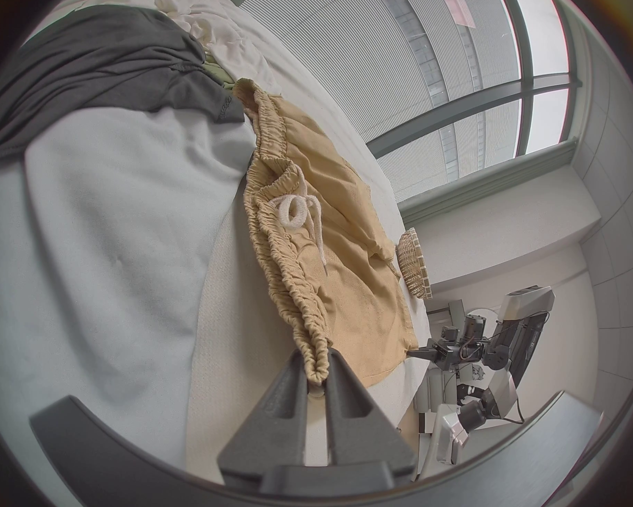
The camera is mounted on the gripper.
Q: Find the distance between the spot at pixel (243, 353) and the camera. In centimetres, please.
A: 10.8
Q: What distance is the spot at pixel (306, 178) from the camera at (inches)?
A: 7.3
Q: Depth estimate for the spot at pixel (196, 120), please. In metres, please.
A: 0.098
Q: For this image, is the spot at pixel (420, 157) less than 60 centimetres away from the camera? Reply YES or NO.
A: NO
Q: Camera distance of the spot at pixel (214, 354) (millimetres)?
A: 93
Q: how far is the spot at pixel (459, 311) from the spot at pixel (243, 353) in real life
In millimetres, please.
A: 2518
